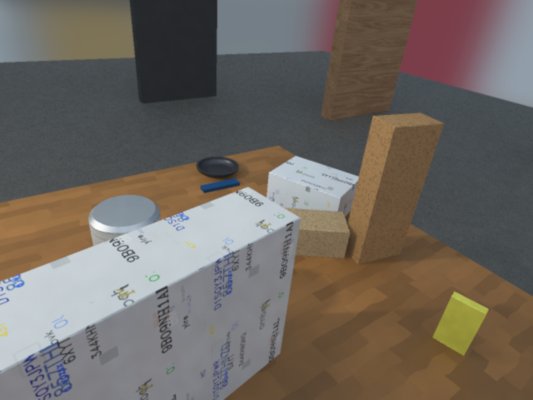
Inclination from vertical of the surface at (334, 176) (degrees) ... 90
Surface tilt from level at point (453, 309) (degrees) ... 90
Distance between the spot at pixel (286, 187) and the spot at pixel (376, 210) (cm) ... 17
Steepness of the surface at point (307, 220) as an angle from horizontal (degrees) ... 0
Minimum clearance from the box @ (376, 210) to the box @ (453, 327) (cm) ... 13
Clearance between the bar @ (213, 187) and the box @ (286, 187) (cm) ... 7
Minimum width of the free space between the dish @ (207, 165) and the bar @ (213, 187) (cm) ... 1
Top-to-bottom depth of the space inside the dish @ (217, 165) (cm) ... 1
